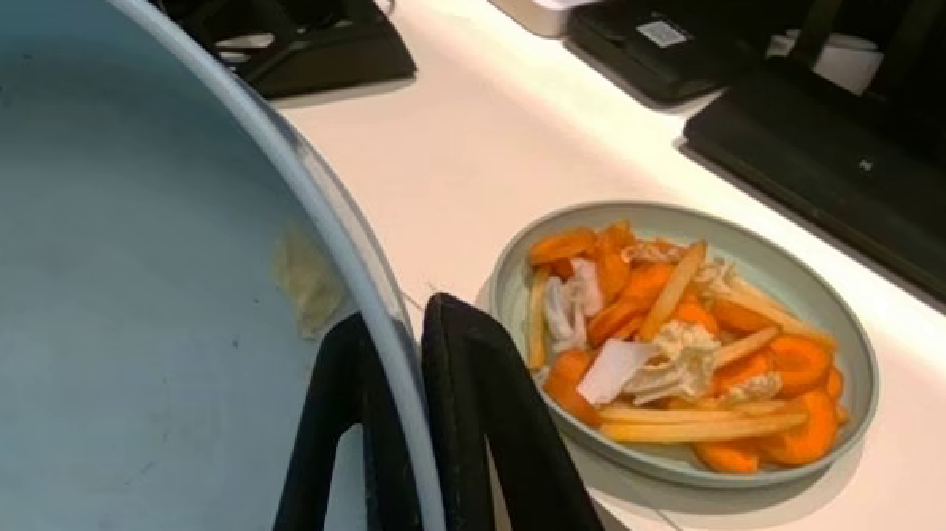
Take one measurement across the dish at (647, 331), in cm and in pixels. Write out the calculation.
True span ≈ 19.9 cm
Endpoints: (497, 267), (868, 425)
Span in pixels = √((868 - 497)² + (425 - 267)²) = 403 px
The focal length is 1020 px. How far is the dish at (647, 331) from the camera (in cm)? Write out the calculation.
Distance = focal length × true span / span in pixels = 1020 × 19.9 / 403 = 50.4 cm
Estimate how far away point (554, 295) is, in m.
0.522
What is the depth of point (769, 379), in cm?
49.1
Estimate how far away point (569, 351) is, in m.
0.504
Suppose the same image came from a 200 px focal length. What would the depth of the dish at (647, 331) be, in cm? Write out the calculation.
Distance = focal length × true span / span in pixels = 200 × 19.9 / 403 = 9.9 cm
